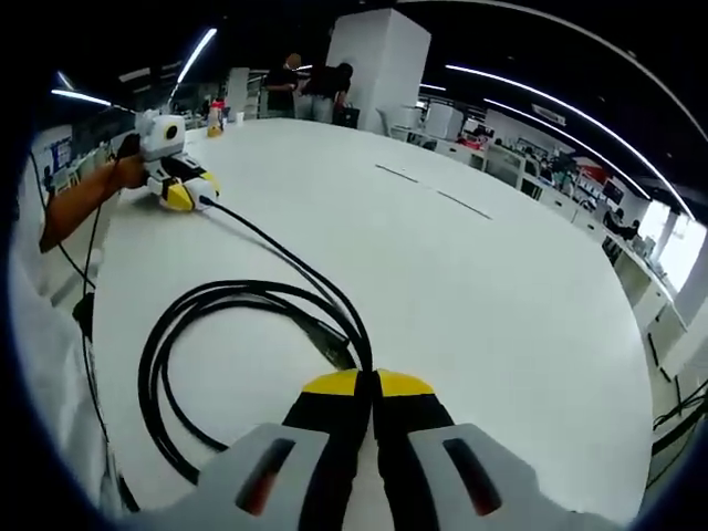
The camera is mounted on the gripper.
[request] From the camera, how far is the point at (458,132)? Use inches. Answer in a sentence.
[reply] I'd say 89.9 inches.
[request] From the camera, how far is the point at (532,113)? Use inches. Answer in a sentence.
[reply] I'd say 160.0 inches.
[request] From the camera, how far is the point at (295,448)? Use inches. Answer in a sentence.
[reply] I'd say 1.9 inches.
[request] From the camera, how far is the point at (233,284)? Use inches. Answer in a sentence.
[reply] I'd say 6.6 inches.
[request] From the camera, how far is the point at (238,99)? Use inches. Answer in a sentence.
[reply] I'd say 176.3 inches.
